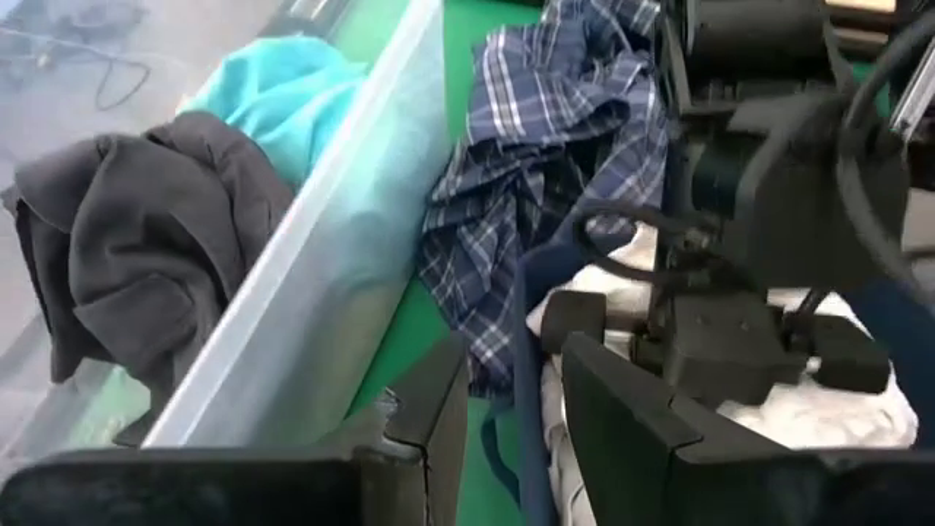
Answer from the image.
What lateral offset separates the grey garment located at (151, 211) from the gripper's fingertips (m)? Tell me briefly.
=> For the grey garment located at (151, 211): 0.214 m left.
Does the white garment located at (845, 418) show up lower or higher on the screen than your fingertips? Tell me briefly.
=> In the image, the white garment located at (845, 418) appears lower than the fingertips.
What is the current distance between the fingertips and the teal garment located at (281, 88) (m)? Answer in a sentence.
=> I'd put it at 0.373 m.
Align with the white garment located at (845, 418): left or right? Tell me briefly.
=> Right, as far as I can tell.
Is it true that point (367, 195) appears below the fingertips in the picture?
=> No.
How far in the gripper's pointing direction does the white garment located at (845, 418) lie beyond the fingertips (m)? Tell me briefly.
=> Estimated 0.096 m.
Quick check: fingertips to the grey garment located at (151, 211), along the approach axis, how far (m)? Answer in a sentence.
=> That'd be 0.195 m.
